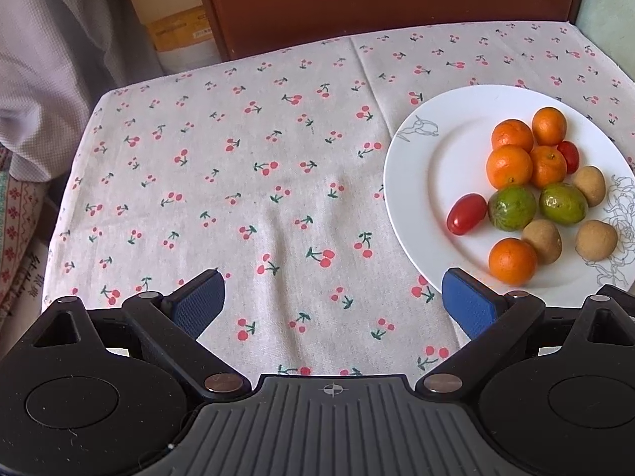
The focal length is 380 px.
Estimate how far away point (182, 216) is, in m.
0.258
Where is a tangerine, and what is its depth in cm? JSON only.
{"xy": [507, 164], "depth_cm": 22.4}
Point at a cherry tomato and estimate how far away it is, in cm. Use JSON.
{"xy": [468, 211], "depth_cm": 21.7}
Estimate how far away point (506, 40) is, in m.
0.348
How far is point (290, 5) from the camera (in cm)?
35.7
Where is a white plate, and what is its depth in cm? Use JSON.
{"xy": [438, 152], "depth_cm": 26.3}
